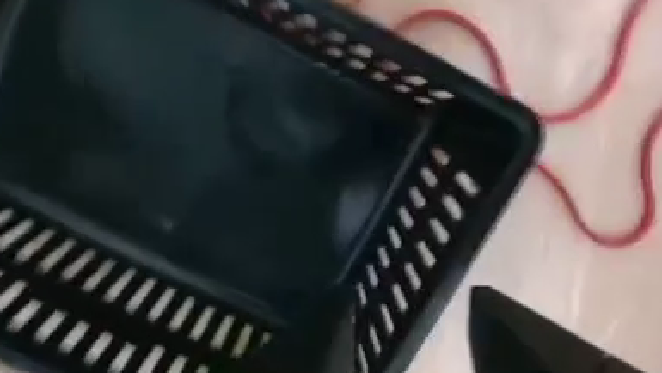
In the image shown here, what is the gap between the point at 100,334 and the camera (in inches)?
5.96

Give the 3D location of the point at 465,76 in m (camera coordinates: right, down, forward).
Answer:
(0.027, -0.022, 0.110)

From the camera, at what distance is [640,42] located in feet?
0.519

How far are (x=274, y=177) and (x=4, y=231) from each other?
81mm

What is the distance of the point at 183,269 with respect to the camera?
18.2cm

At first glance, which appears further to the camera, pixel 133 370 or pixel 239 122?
pixel 239 122

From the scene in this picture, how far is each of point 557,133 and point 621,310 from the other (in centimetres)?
6.5

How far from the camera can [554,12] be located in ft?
0.518

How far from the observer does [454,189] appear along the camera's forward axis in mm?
133

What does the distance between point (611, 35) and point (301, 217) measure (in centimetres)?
10.6

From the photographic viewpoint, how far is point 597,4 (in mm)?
157

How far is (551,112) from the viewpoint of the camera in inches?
6.48

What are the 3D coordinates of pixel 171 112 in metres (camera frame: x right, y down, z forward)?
(-0.048, -0.022, 0.171)

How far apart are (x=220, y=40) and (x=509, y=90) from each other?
0.086 m

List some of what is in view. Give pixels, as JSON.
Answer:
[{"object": "black mesh tray", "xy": [153, 162]}]

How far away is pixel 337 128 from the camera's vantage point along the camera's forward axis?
16.8cm
